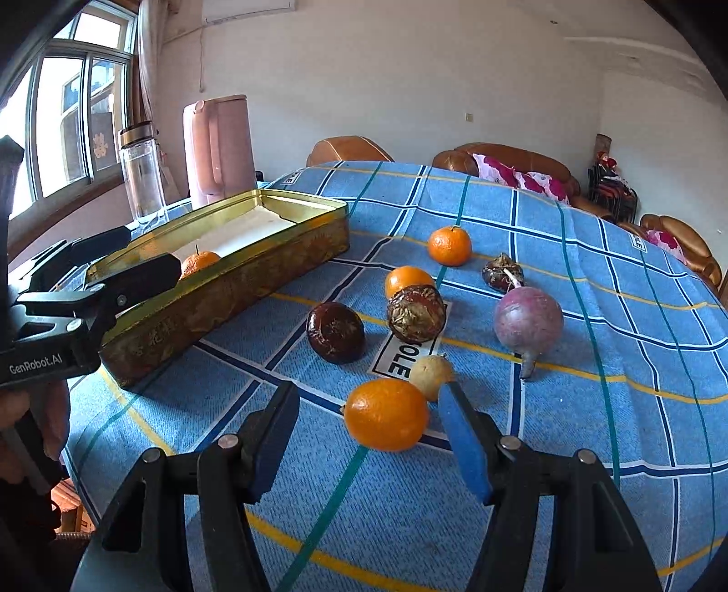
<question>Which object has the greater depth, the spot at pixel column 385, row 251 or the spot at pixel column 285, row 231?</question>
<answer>The spot at pixel column 385, row 251</answer>
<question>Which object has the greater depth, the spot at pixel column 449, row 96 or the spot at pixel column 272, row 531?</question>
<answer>The spot at pixel column 449, row 96</answer>
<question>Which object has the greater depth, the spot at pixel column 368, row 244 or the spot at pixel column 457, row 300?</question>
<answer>The spot at pixel column 368, row 244</answer>
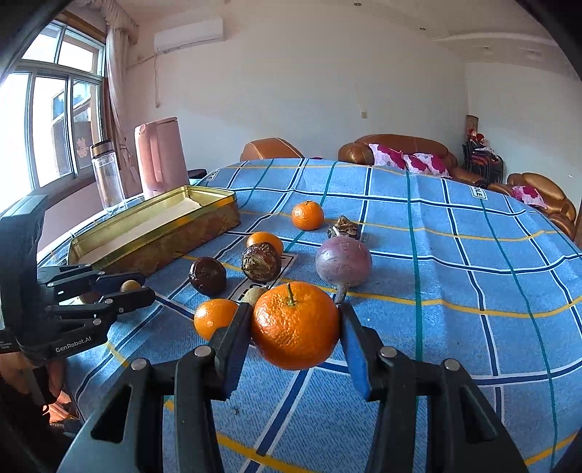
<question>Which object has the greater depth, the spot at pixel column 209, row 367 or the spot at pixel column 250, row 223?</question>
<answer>The spot at pixel column 250, row 223</answer>
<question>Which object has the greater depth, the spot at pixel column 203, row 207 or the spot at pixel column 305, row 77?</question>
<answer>The spot at pixel column 305, row 77</answer>
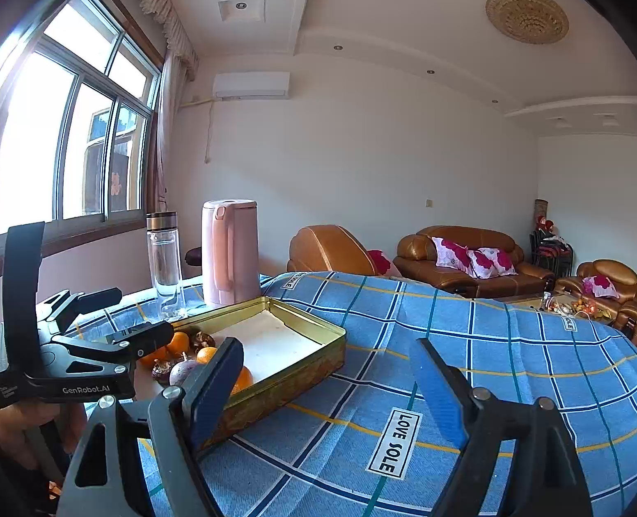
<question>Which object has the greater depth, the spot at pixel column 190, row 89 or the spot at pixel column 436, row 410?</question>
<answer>The spot at pixel column 190, row 89</answer>
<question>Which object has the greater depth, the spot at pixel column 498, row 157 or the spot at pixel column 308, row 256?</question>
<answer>The spot at pixel column 498, row 157</answer>
